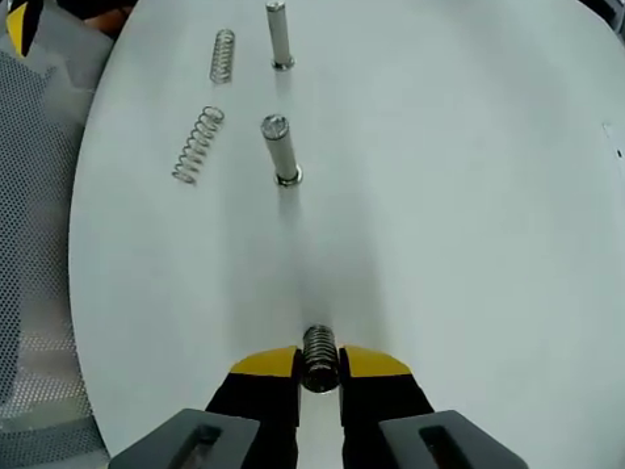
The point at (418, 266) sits 15.1 cm from the camera.
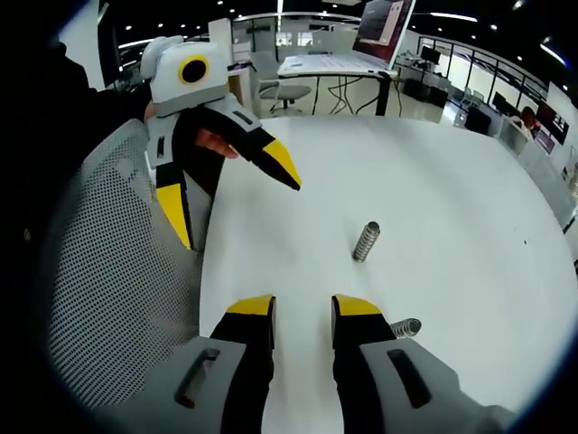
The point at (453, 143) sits 40.6 cm from the camera.
